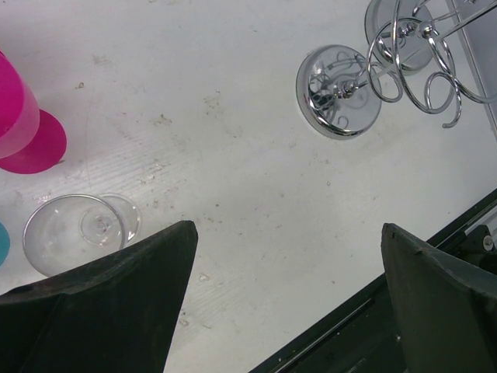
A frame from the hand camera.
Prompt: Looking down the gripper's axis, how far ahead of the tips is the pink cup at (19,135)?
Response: about 10.4 cm

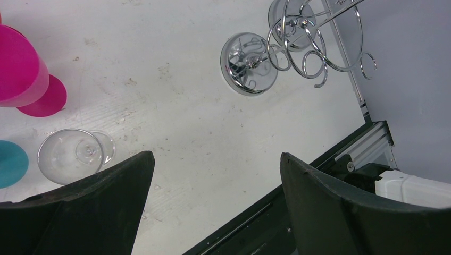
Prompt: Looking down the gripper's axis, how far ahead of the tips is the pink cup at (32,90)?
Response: about 10.7 cm

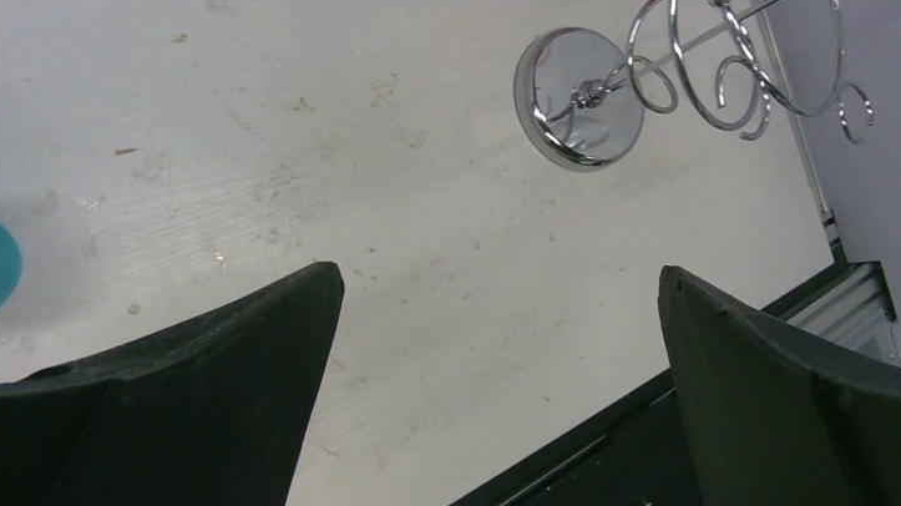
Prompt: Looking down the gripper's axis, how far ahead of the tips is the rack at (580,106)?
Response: about 33.7 cm

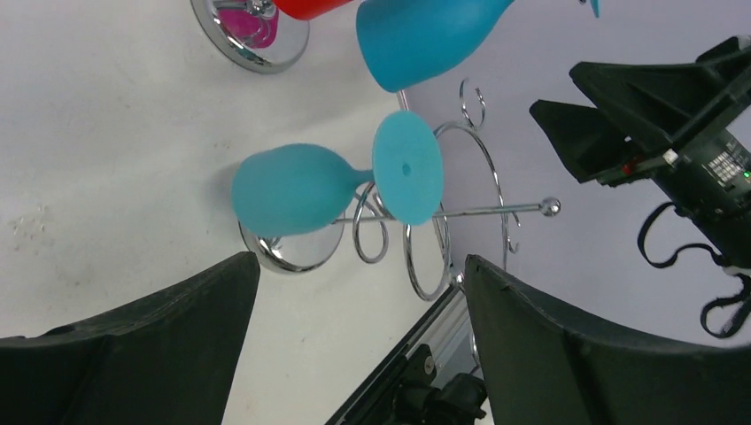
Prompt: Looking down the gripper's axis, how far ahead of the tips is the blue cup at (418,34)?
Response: about 21.0 cm

